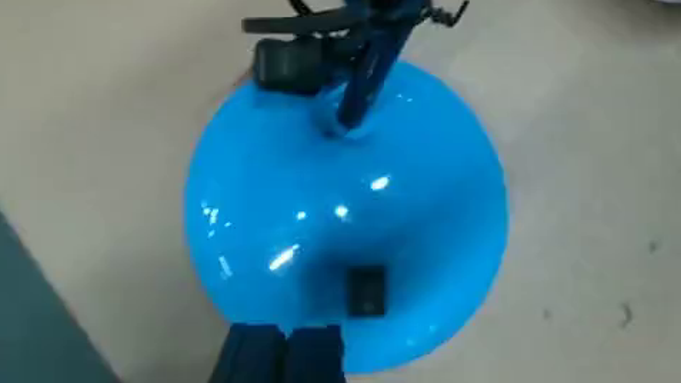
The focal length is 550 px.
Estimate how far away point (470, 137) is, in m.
0.243
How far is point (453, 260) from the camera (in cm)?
23.3
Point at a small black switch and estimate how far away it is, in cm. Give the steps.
Location: (369, 292)
Edges: (366, 266), (366, 317)
Size in the image = 317 - 266 = 51 px
Physical size ≈ 1.9 cm
Distance from the camera = focal length * physical size / size in the image = 550 * 1.9 / 51 = 20.5 cm
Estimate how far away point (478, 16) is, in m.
0.265
